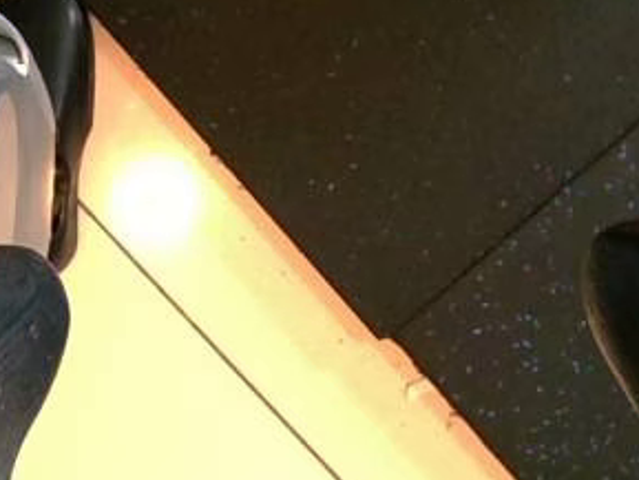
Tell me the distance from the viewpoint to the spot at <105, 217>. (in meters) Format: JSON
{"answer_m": 0.619}

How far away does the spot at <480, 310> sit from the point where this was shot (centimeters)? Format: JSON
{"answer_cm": 63.5}

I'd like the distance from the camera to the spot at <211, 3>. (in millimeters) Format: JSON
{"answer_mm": 557}

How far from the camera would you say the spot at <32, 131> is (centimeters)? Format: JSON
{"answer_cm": 26.4}

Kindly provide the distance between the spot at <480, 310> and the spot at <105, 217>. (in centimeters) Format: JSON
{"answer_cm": 27.0}

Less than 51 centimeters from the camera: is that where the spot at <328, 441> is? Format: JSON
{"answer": false}

